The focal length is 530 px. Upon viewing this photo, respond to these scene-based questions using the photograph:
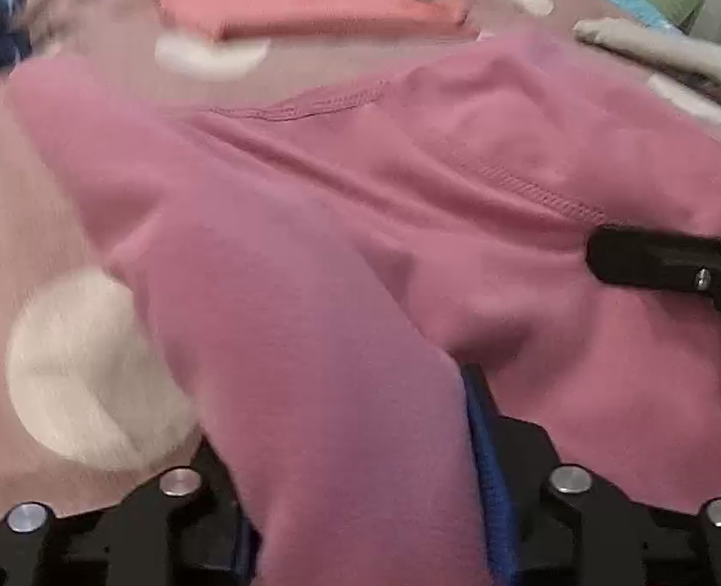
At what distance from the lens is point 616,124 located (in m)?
0.152

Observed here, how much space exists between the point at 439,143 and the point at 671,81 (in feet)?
0.977

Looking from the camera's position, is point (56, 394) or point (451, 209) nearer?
point (56, 394)

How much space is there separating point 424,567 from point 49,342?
0.114m

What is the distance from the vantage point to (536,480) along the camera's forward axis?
8.1 cm

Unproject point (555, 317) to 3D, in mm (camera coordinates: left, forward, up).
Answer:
(-53, 138, -7)

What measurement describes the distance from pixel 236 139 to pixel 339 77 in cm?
9.8

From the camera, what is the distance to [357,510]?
0.078 m

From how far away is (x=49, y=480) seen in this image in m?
0.107

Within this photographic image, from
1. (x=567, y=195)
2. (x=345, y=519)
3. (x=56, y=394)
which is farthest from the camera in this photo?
(x=567, y=195)

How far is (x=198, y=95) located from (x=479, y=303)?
0.155 meters

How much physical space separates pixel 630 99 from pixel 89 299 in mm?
186

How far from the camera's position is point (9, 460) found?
0.349 ft

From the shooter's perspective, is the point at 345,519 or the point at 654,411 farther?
the point at 654,411

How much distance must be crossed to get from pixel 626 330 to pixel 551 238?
36mm

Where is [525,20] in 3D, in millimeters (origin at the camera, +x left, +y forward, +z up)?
(-191, 530, 314)

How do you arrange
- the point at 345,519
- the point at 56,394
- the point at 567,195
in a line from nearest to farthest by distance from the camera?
1. the point at 345,519
2. the point at 56,394
3. the point at 567,195

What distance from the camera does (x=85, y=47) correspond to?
24.2 cm

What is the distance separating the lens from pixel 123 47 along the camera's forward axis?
0.237 meters

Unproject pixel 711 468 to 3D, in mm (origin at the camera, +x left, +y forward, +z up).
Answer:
(-95, 115, -51)

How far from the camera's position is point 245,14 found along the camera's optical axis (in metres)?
0.269

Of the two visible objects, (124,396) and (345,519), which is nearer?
(345,519)

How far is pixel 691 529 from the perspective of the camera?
0.067m
